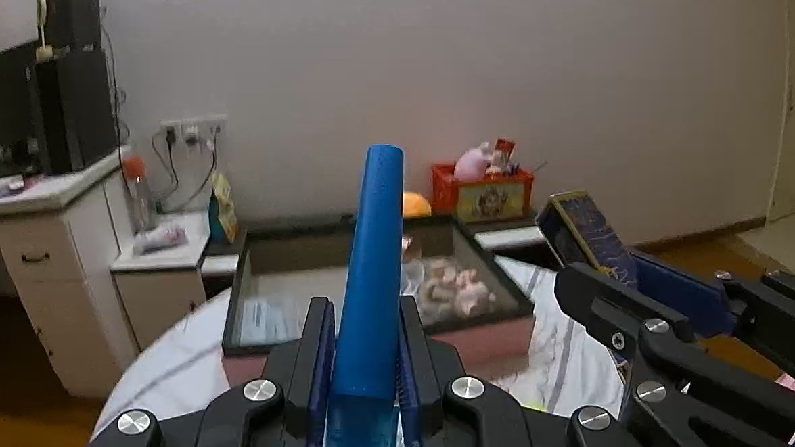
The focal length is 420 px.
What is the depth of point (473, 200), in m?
1.36
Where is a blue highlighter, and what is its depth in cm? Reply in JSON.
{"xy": [361, 416], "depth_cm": 8.9}
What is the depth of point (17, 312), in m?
1.50
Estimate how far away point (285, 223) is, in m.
1.47
